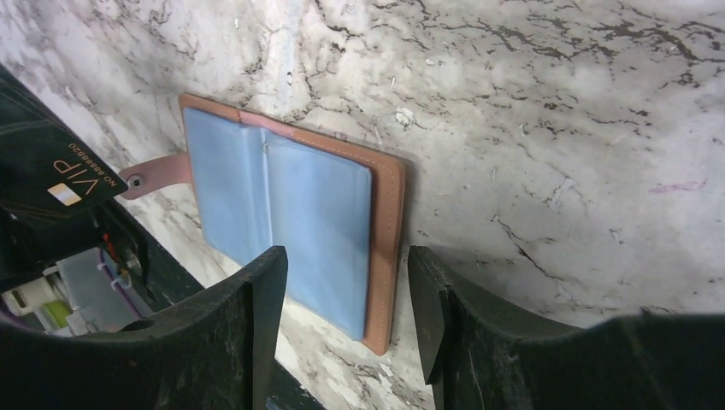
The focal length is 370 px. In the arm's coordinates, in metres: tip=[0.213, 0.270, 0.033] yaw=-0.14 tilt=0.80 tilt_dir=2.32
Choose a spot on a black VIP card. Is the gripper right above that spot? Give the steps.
Black VIP card: pixel (56, 178)
Going straight down, the gripper lands at: (368, 240)
Error right in the picture ≈ -0.121 m
Error up in the picture ≈ 0.022 m
Picture right, in the arm's axes = (cos(yaw), sin(yaw)) = (cos(-0.14), sin(-0.14)) = (0.990, -0.140)
Picture up, in the arm's axes = (-sin(yaw), cos(yaw)) = (0.140, 0.990)
Move = error right × picture right + error up × picture up = -0.121 × (0.990, -0.140) + 0.022 × (0.140, 0.990) = (-0.117, 0.039) m
Target = tip + move = (0.213, 0.270) + (-0.117, 0.039) = (0.096, 0.309) m
Distance to move = √((-0.117)² + 0.039²) = 0.123 m
Lined up (within 0.02 m)? 0.123 ≥ 0.02, so no
